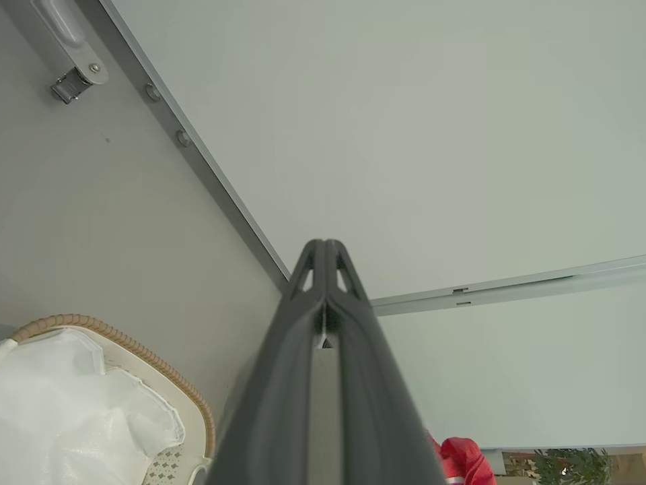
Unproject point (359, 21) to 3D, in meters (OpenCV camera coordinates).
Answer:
(0.056, -0.329, 0.473)

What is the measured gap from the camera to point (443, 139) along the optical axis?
0.572 meters

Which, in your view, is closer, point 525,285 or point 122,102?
point 122,102

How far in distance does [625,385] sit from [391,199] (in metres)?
0.969

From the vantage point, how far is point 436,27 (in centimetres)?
46.2

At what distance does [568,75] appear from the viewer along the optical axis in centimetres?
47.2

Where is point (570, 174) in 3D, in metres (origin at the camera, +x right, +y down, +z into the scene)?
(0.441, -0.120, 0.576)

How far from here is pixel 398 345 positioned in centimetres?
101.2

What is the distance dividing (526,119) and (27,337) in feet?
2.295

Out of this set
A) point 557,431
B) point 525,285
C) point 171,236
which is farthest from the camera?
point 557,431

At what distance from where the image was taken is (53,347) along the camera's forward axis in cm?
31.8

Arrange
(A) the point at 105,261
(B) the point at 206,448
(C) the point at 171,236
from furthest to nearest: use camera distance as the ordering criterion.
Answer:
(C) the point at 171,236 → (A) the point at 105,261 → (B) the point at 206,448

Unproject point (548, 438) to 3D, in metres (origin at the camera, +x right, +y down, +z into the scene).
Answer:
(0.870, 0.758, 1.267)

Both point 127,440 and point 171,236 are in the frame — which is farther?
point 171,236

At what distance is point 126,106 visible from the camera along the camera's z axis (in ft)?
1.936

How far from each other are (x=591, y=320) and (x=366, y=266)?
1.877ft

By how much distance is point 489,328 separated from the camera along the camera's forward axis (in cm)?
89.6

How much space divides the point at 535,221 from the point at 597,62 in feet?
0.972

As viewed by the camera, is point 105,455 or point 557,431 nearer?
point 105,455

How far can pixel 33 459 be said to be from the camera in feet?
1.092

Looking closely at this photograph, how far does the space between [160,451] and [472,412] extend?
1.149m

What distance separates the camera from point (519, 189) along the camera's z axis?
61.3cm

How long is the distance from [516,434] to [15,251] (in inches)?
63.64
